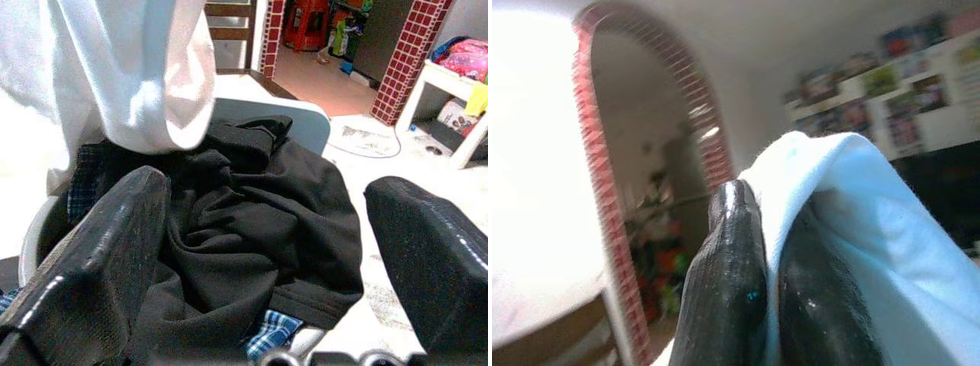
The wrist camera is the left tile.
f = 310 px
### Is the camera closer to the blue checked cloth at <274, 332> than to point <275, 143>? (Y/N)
Y.

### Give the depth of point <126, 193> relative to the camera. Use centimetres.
7.6 centimetres.

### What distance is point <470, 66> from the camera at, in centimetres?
138.4 centimetres.

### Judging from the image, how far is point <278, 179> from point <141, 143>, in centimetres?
12.4 centimetres.

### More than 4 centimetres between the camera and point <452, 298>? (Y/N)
Y.

